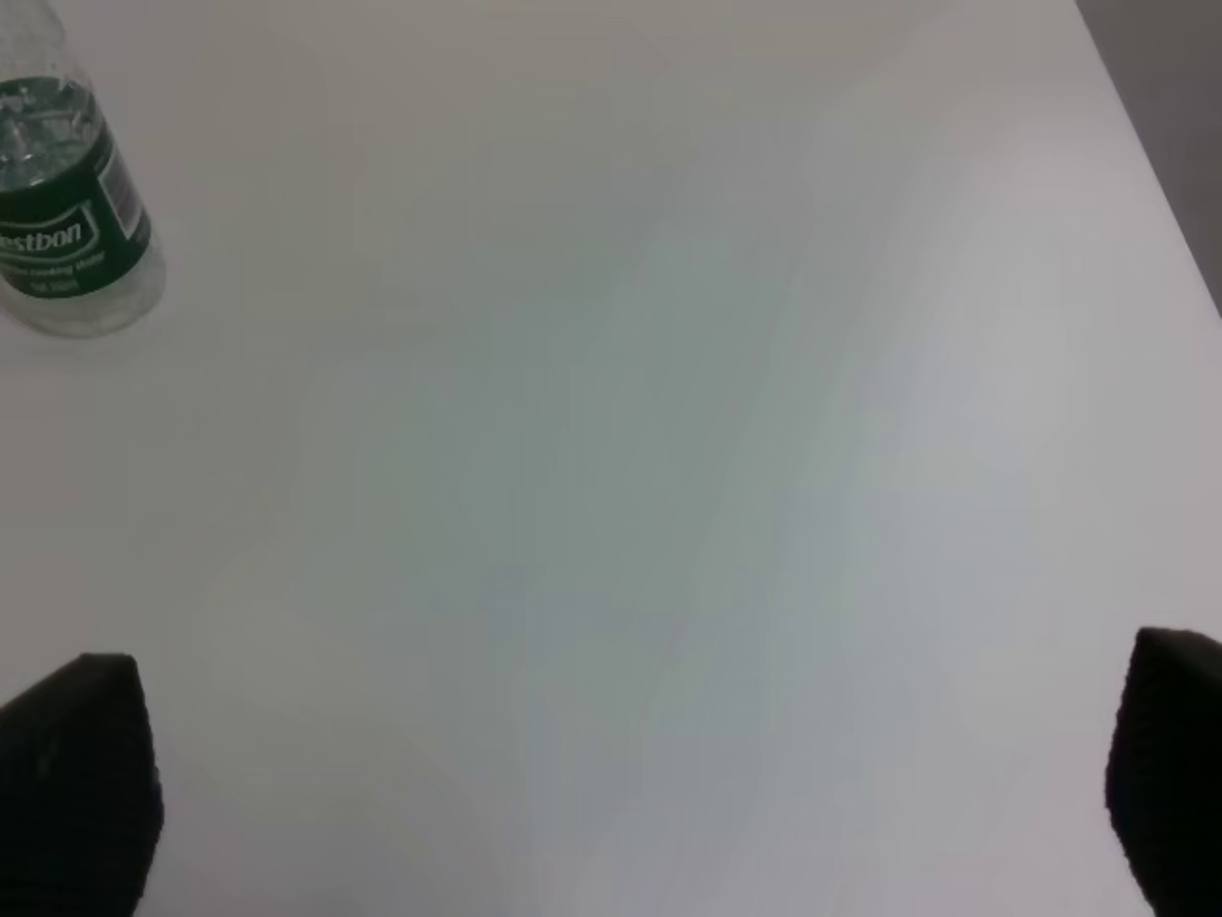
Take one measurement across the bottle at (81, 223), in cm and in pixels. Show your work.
Actual span ~ 8.9 cm
Edges: (81, 67), (81, 335)
Span in the image = 335 - 67 = 268 px
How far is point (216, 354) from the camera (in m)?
0.403
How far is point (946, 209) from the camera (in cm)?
47.6
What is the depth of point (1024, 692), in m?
0.355
